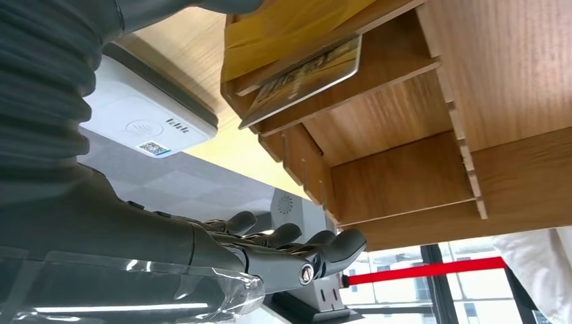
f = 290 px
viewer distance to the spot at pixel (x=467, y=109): 7.4 inches.
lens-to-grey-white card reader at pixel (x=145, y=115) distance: 9.2 inches.
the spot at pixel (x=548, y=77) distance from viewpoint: 6.5 inches.
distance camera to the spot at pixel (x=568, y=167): 7.1 inches.
